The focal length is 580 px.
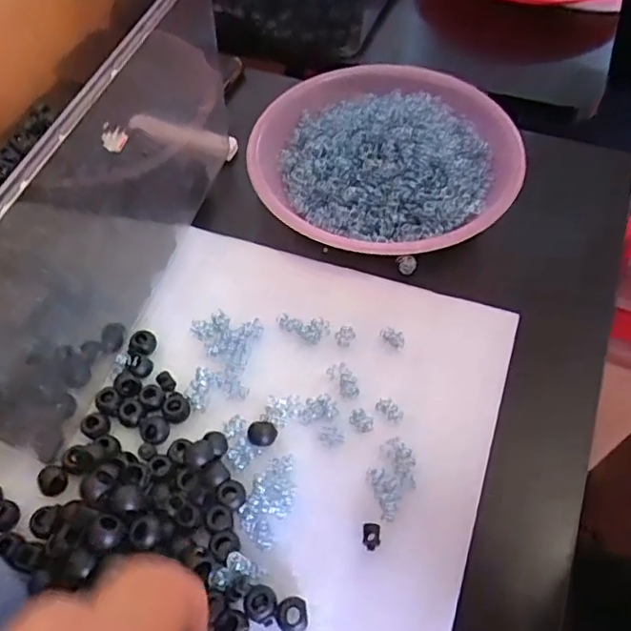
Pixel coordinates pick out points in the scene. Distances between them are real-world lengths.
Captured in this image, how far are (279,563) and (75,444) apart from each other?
0.130 m

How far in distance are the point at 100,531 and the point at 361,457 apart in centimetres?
13.4

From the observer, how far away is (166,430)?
0.315 metres

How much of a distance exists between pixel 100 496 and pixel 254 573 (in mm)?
83

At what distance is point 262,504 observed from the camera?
297 mm

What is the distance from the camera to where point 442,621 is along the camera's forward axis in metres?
0.269

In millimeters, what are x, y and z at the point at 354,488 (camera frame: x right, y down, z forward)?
(20, 91, 303)

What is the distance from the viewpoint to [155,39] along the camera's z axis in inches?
19.44

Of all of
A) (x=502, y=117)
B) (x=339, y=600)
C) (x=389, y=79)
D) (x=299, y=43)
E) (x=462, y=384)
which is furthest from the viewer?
(x=299, y=43)

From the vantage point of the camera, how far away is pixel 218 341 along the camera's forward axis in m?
0.350

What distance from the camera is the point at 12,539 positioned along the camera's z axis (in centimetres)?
28.8

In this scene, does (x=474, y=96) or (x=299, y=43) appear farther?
(x=299, y=43)

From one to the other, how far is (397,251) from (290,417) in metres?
0.124

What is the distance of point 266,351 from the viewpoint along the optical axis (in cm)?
35.1

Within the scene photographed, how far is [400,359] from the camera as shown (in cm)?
34.7

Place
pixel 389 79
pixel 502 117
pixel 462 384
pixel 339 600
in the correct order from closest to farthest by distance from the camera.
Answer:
pixel 339 600 → pixel 462 384 → pixel 502 117 → pixel 389 79

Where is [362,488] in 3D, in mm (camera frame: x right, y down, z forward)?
(25, 91, 303)

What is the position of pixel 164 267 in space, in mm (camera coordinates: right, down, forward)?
(-102, -32, 388)

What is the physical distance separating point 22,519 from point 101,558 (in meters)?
0.061

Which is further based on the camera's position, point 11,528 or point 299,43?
point 299,43

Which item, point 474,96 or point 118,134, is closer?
point 118,134

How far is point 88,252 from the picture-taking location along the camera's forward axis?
1.254 ft

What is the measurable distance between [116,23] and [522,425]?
56.3cm
